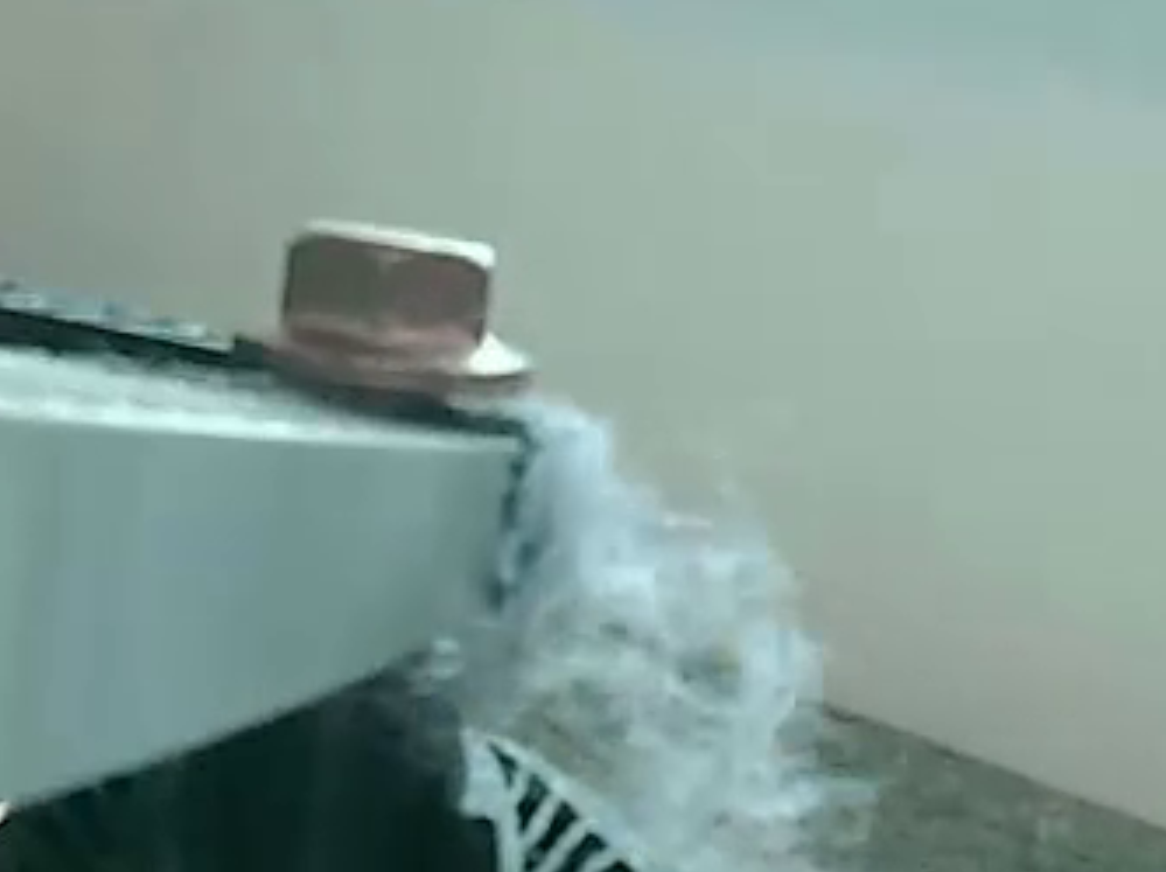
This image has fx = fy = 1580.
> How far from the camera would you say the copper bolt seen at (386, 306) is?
0.111 m
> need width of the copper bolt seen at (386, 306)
0.015 m
